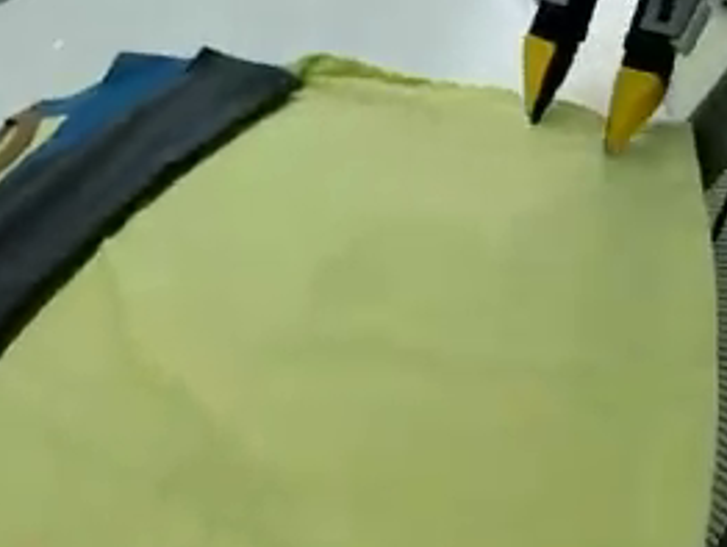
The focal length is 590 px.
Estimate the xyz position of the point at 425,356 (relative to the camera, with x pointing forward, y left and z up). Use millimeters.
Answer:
(183, -20, -26)

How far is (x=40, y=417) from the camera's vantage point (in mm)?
169

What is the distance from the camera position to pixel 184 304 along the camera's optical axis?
206 mm

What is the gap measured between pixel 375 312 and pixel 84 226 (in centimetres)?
14.0

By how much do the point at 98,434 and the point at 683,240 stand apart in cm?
24.2

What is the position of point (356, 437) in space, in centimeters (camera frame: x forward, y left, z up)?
(16.1, 0.2, -4.6)

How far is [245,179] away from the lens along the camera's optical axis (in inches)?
10.62

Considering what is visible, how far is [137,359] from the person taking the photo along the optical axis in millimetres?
187

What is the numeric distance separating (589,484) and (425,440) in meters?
0.048

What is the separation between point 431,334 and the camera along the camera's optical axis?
19.1 centimetres

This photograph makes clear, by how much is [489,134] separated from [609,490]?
0.203 meters

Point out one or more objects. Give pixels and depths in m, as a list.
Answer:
- dark folded garment [18,240]: 0.238 m
- round yellow template [364,434]: 0.162 m

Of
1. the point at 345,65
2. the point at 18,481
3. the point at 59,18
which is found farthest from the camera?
the point at 59,18

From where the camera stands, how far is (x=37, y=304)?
21.3 centimetres

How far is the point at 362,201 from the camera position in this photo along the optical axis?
0.250m

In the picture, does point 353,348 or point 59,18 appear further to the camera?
point 59,18

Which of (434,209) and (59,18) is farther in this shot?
(59,18)

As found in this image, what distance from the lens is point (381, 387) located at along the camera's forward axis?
6.88 inches
